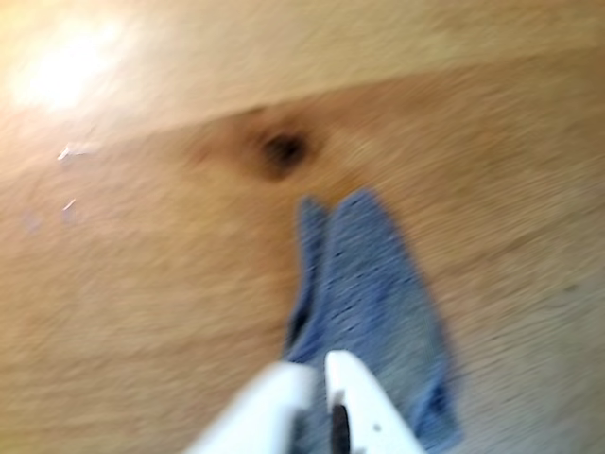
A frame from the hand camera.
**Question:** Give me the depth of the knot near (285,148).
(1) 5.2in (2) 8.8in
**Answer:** 1

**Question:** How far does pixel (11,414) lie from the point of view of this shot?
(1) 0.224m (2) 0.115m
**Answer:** 2

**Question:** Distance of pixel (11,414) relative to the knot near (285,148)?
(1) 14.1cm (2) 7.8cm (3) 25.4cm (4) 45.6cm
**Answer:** 1

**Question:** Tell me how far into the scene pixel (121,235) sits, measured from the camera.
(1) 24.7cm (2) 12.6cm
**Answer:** 2

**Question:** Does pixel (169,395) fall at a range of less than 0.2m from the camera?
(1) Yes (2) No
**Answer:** 1

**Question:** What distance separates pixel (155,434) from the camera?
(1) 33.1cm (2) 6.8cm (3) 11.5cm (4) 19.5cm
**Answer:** 3

